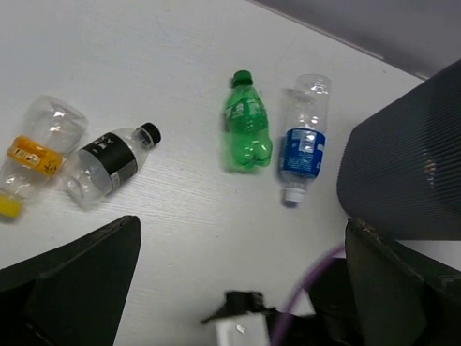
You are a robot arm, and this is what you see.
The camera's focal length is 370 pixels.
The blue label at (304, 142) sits 44cm from the gripper's fingertips.
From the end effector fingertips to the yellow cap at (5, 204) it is 38cm.
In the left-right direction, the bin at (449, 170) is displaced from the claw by 24cm right.
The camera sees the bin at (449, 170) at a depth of 44cm.
